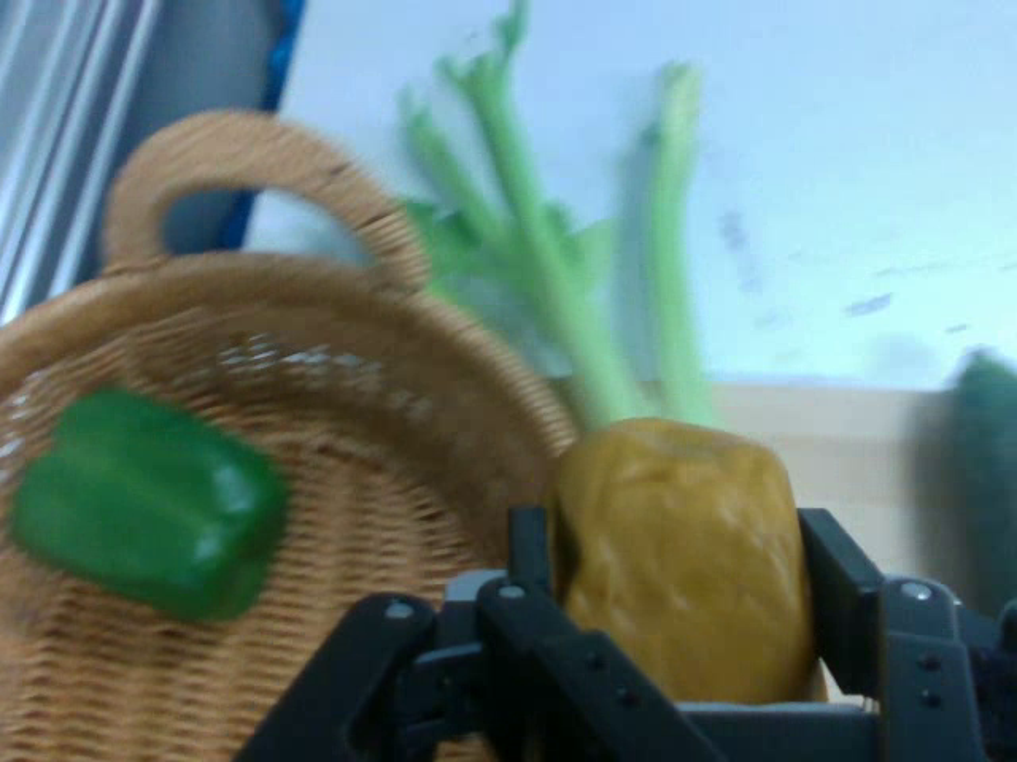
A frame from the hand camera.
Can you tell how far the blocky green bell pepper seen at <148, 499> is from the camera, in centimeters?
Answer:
29 cm
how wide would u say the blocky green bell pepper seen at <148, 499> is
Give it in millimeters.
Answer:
78 mm
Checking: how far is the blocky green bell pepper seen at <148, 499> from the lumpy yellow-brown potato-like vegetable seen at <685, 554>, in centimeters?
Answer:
19 cm
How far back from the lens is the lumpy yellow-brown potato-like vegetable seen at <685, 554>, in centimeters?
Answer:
16 cm
